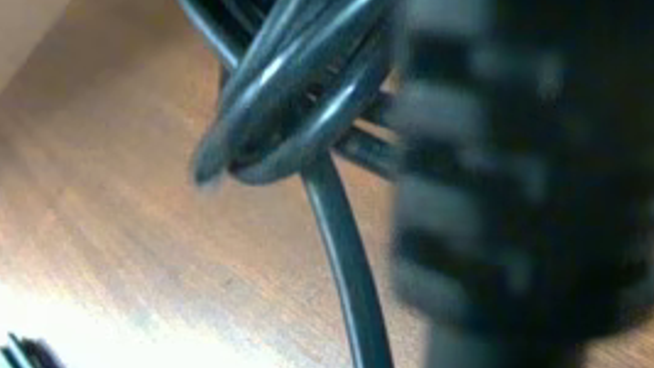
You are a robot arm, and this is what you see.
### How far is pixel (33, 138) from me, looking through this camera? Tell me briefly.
Estimated at 849mm.

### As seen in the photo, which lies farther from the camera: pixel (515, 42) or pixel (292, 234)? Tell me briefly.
Probably pixel (292, 234).

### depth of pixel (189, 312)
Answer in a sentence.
The depth is 571mm.

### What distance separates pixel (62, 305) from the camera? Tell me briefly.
Somewhere near 672mm.

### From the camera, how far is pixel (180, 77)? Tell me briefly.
737mm.

